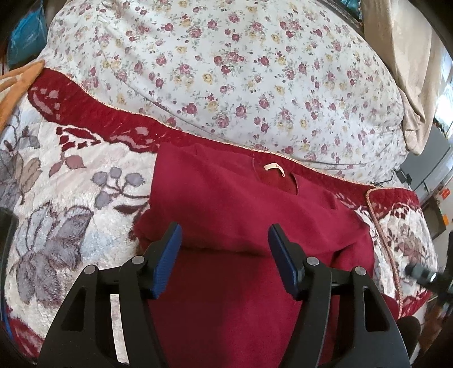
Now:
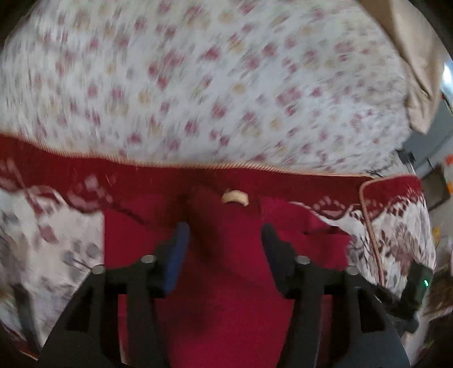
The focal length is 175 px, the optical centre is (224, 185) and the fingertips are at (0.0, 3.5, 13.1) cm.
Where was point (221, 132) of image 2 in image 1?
[263, 120]
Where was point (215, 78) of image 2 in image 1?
[264, 78]
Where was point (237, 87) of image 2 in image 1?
[278, 89]
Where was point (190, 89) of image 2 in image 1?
[245, 81]
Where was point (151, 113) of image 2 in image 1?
[211, 91]
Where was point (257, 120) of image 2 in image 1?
[290, 117]
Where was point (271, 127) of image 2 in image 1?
[300, 125]
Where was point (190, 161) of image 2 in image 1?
[233, 139]
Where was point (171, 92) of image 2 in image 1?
[230, 80]
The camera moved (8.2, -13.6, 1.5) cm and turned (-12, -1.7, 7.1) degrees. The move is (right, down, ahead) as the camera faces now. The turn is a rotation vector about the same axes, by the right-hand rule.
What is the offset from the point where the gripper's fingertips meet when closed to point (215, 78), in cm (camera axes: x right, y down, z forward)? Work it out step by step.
In image 1: (264, 78)
Lens distortion: too large to triangulate
Depth ≈ 26.5 cm
Right of the camera ≈ -1.6 cm
Down from the camera ≈ -18.9 cm
From the fingertips = (right, down, depth) − fingertips = (-1.6, -18.9, 26.5) − (0.0, 3.5, 13.1) = (-1.6, -22.4, 13.4) cm
Would closing now pinch that exact spot? no
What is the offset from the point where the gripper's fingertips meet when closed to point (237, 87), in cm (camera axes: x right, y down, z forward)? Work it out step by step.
In image 1: (278, 89)
Lens distortion: too large to triangulate
Depth ≈ 28.1 cm
Right of the camera ≈ 2.4 cm
Down from the camera ≈ -17.8 cm
From the fingertips = (right, down, depth) − fingertips = (2.4, -17.8, 28.1) − (0.0, 3.5, 13.1) = (2.4, -21.3, 15.0) cm
Would closing now pinch that exact spot? no
